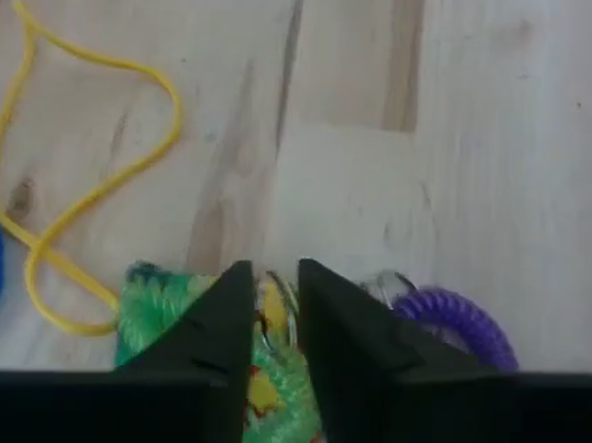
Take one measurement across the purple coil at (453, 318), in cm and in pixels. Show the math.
Physical span ~ 3.1 cm
Edges: (407, 293), (511, 350)
Span in pixels = sqrt((511 - 407)**2 + (350 - 293)**2) = 119 px
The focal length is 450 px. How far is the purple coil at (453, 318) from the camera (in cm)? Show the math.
Distance from the camera = focal length * physical span / span in pixels = 450 * 3.1 / 119 = 11.7 cm
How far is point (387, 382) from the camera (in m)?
0.059
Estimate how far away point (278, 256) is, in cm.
14.0
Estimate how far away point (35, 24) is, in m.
0.175
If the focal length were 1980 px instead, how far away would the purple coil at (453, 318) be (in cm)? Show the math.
Distance from the camera = focal length * physical span / span in pixels = 1980 * 3.1 / 119 = 51.6 cm
